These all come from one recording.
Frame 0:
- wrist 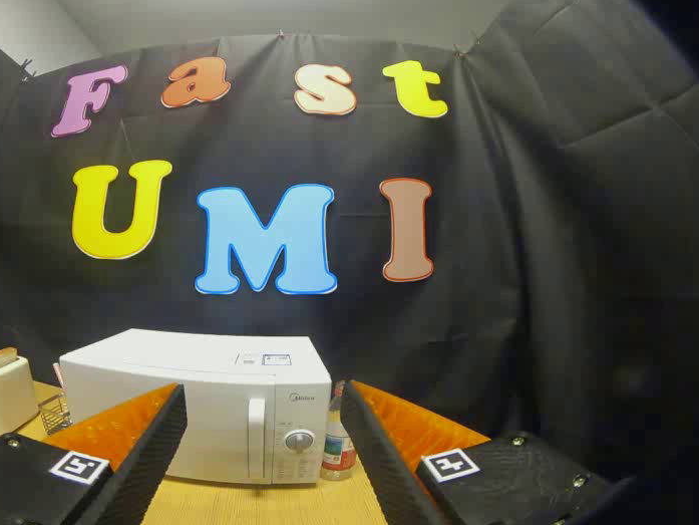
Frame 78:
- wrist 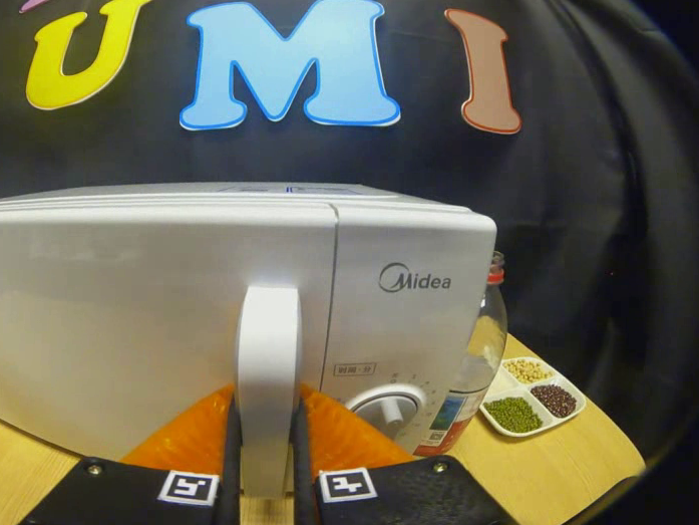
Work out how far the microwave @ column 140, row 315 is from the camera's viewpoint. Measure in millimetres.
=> Somewhere near 112 millimetres.
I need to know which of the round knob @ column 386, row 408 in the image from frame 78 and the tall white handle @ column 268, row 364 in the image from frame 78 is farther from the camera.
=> The more distant is the round knob.
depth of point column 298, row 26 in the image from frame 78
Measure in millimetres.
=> Close to 399 millimetres.
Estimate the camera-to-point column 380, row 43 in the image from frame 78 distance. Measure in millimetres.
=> Depth: 420 millimetres.
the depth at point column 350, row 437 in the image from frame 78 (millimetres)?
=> Point column 350, row 437 in the image from frame 78 sits about 97 millimetres away.
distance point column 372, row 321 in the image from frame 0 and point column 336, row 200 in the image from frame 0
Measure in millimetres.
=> 350 millimetres
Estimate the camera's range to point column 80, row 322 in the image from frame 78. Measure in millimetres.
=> Maybe 108 millimetres.
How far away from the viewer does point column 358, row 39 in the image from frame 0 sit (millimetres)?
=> Roughly 880 millimetres from the viewpoint.
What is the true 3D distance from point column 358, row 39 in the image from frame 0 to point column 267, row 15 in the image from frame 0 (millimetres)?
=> Approximately 773 millimetres.
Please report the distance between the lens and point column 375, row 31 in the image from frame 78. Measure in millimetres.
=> The camera is 412 millimetres from point column 375, row 31 in the image from frame 78.
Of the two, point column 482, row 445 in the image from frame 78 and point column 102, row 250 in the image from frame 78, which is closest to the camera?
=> Closer: point column 102, row 250 in the image from frame 78
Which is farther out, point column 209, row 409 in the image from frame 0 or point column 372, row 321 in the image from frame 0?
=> Probably point column 372, row 321 in the image from frame 0.
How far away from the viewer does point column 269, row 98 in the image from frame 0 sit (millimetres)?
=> 804 millimetres, roughly.
